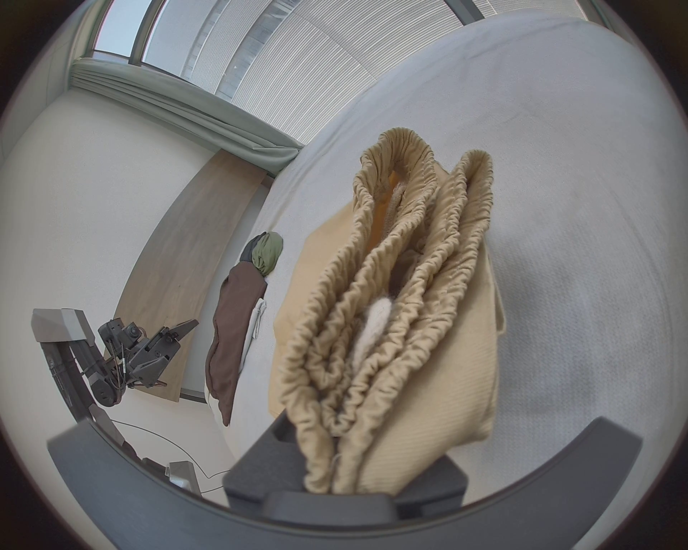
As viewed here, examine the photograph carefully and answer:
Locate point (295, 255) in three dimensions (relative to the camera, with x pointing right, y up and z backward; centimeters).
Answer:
(-9.2, 4.0, -35.4)

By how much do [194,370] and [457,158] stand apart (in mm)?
1108

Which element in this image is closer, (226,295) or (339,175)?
(339,175)

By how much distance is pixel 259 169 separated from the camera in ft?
3.862

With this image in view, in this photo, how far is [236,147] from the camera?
943 millimetres

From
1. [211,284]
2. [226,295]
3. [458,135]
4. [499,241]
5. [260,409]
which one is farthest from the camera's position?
[211,284]

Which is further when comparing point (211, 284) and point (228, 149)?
point (228, 149)

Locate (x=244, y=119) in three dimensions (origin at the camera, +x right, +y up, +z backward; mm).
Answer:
(-597, 952, -838)

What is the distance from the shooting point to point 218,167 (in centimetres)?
97.2

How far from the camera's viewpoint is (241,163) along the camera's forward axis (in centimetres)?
109.0

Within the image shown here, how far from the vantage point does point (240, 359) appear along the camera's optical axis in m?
0.358

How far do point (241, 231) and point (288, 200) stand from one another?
1.967 ft

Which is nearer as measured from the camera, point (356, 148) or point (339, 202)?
point (339, 202)

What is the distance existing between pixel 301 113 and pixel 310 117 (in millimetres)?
64

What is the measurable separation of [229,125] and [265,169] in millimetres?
385

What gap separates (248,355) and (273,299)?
141 mm

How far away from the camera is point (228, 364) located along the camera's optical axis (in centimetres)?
36.4

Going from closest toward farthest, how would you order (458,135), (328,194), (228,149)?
(458,135)
(328,194)
(228,149)

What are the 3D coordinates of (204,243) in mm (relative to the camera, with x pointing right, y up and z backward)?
(-724, 169, -834)

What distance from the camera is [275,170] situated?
114.7cm

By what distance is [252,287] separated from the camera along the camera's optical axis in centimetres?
42.7

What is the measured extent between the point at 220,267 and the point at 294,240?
2.395 ft

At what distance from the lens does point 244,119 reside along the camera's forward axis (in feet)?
2.744
